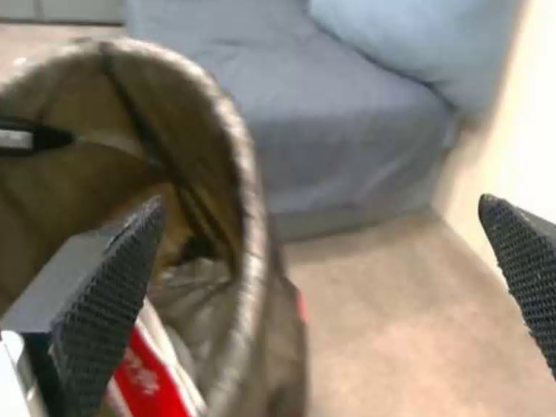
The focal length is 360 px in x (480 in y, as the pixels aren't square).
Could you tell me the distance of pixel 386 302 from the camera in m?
0.815

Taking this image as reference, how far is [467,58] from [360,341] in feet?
1.767

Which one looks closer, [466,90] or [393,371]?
[393,371]

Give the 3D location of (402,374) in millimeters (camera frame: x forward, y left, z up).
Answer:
(695, -246, -246)

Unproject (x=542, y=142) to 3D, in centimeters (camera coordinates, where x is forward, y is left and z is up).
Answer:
(75.5, -58.3, 10.9)

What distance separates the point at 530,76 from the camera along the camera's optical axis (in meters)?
0.760

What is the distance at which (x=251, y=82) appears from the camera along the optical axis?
771mm

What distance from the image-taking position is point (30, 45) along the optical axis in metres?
1.620

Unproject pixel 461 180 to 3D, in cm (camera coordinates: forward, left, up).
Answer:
(97.5, -51.5, 6.0)

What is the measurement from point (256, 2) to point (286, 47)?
0.353 metres

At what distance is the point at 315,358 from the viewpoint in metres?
0.702

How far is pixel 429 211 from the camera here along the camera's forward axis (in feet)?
3.490

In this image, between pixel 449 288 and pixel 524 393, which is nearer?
pixel 524 393

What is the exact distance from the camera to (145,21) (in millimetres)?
947

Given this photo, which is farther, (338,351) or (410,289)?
(410,289)

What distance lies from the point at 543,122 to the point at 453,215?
320 mm

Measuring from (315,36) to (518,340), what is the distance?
2.585 feet

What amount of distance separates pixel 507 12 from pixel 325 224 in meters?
0.536

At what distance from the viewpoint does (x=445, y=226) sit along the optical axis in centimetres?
102.4

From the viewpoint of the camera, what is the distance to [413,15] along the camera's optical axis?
842 millimetres

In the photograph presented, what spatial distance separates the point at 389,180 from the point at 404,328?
26.7 centimetres
